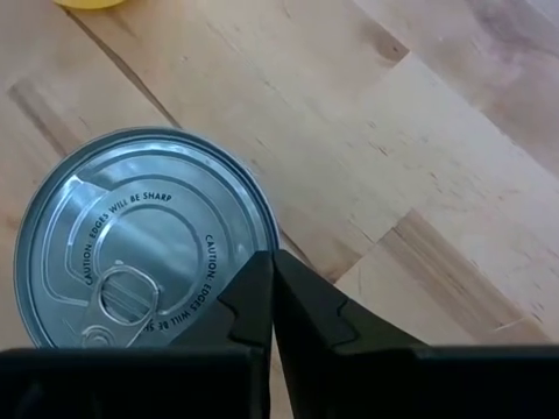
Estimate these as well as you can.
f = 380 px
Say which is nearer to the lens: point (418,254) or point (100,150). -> point (100,150)
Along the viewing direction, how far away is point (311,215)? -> about 0.147 m
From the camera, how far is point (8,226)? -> about 0.149 m
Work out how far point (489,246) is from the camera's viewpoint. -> about 0.145 m
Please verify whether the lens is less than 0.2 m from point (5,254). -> yes
